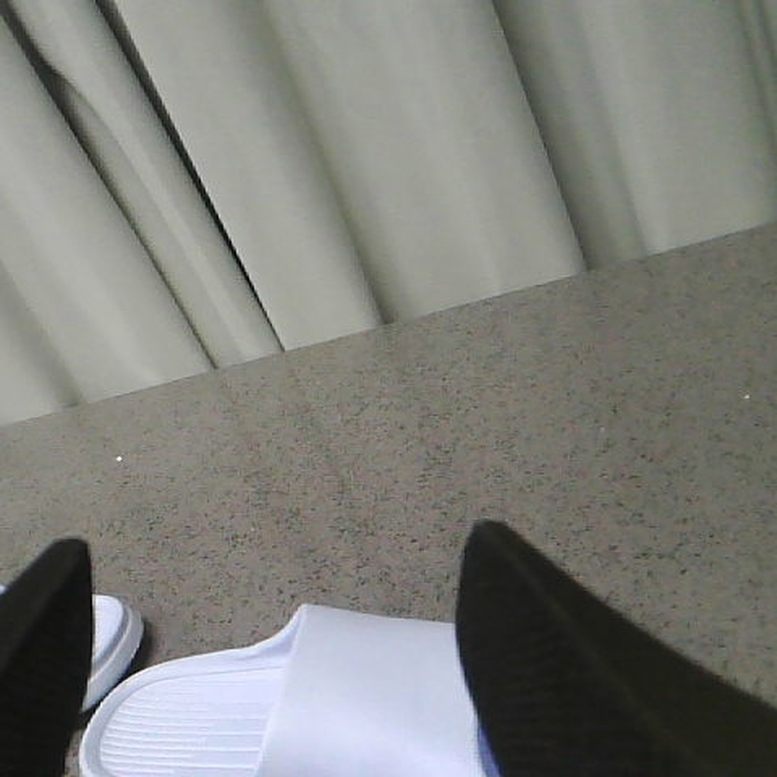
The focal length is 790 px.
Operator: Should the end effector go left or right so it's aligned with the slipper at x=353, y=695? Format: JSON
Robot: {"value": "right"}
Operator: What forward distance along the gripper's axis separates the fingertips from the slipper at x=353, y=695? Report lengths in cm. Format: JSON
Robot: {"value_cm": 13.9}
